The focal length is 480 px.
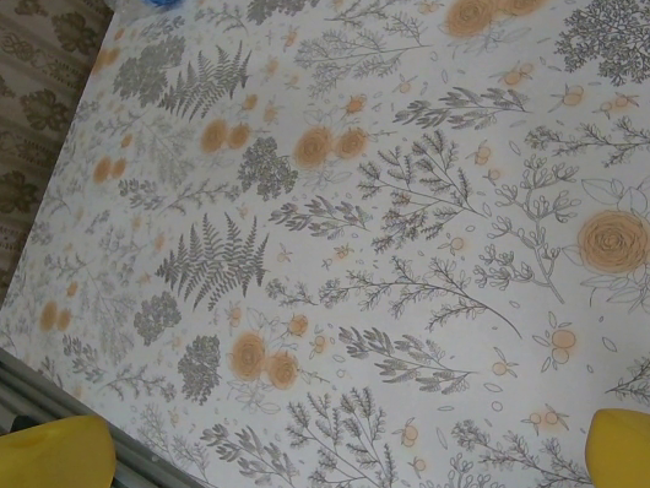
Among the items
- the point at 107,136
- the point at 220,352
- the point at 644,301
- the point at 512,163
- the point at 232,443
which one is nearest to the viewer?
the point at 644,301

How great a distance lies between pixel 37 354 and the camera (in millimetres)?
619

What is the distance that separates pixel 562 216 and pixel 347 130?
0.198 meters

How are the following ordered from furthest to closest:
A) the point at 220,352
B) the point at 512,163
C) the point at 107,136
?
the point at 107,136, the point at 220,352, the point at 512,163

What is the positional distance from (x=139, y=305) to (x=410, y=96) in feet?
1.166

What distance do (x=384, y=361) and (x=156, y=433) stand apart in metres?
0.250

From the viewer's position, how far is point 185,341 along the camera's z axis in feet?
1.528

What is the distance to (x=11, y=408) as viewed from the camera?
2.023ft

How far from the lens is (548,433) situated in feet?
0.879

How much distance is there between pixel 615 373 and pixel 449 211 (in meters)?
0.148

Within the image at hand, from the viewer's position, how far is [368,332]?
0.354m

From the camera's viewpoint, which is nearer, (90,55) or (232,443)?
(232,443)

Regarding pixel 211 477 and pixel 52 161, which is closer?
pixel 211 477

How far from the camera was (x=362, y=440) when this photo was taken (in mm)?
332

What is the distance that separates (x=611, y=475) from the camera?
0.084 meters

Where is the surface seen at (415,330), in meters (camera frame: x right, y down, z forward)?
(0.063, 0.061, 0.333)

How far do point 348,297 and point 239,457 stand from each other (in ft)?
0.527

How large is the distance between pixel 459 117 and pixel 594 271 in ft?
0.500

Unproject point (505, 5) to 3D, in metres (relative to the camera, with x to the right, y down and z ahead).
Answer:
(0.141, -0.185, 0.367)

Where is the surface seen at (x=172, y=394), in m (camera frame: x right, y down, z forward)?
(-0.144, 0.142, 0.455)

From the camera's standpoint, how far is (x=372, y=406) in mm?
335

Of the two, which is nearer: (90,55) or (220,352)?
(220,352)

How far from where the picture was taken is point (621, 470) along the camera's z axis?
8.1 cm
